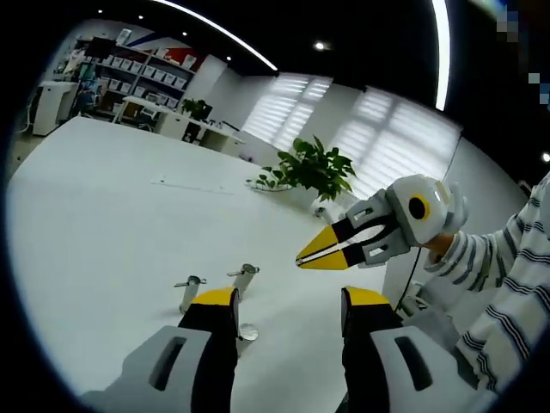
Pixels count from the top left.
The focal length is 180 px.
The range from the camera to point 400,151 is 6.9 feet.
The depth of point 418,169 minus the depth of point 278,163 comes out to -4.3 feet.
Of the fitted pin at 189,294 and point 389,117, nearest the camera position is the fitted pin at 189,294.
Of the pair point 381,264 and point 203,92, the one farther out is point 203,92.
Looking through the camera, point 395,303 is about 6.1 feet away.
